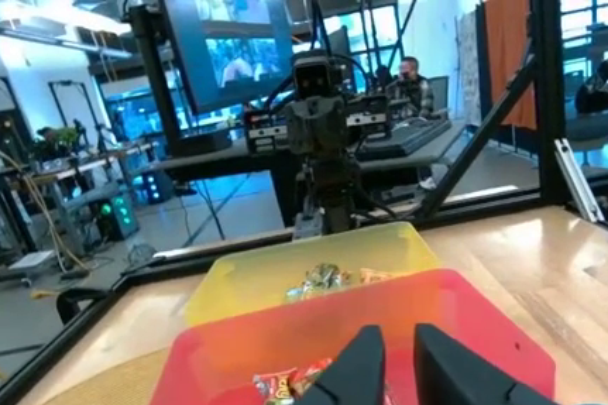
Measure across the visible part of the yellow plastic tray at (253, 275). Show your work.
True span ≈ 27.4 cm
Edge pixels: (195, 294), (423, 240)
Span in pixels = √((423 - 195)² + (294 - 240)²) = 234 px
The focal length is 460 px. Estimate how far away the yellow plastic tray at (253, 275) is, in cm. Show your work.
Depth = focal length · true span / span in pixels = 460 · 27.4 / 234 = 53.9 cm
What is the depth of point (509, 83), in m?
0.731
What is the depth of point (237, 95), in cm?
132.0
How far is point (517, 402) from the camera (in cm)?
6.7
